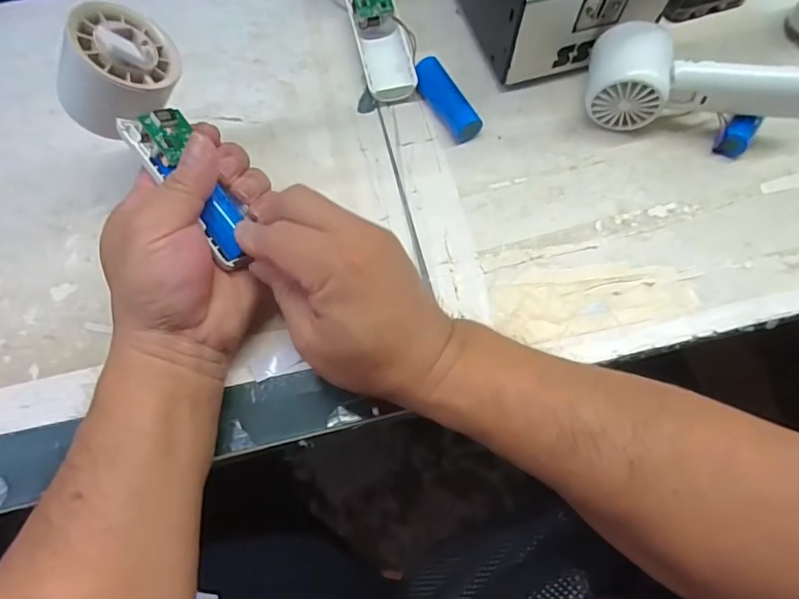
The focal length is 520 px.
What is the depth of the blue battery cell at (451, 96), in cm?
40.1
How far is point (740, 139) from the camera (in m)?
0.377
